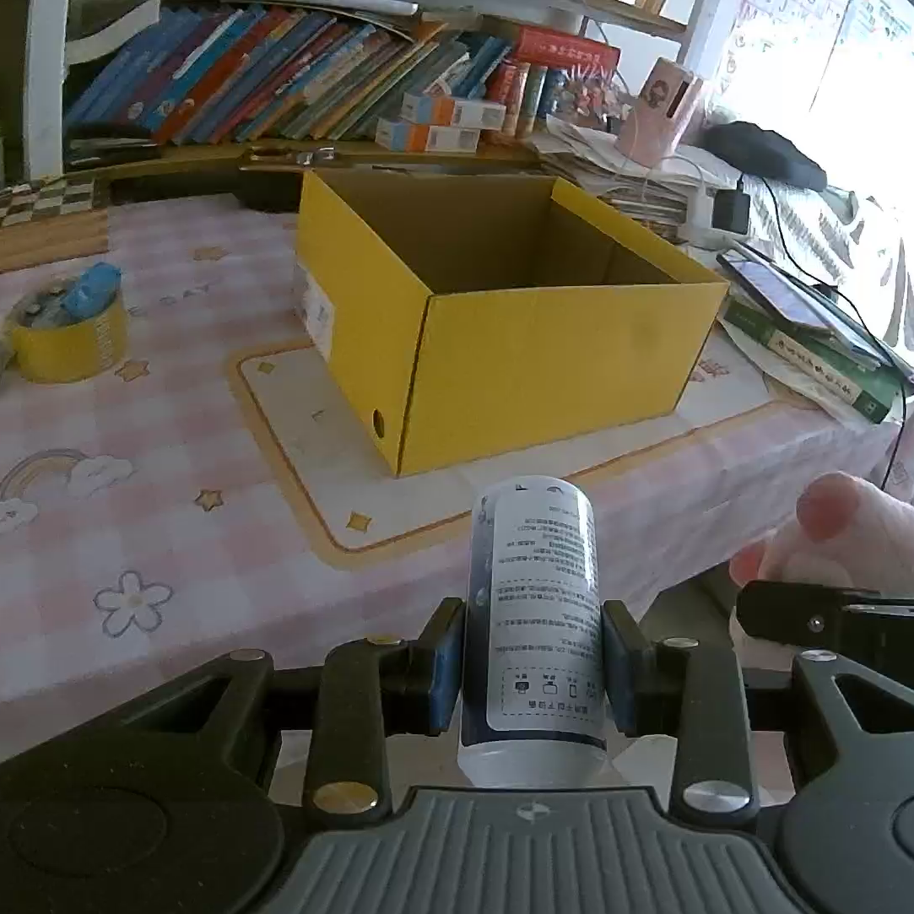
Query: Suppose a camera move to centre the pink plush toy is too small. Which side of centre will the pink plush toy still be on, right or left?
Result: right
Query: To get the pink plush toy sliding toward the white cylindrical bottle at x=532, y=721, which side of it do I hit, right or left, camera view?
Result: right
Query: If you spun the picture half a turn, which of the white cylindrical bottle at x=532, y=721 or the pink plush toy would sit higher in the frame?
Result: the white cylindrical bottle
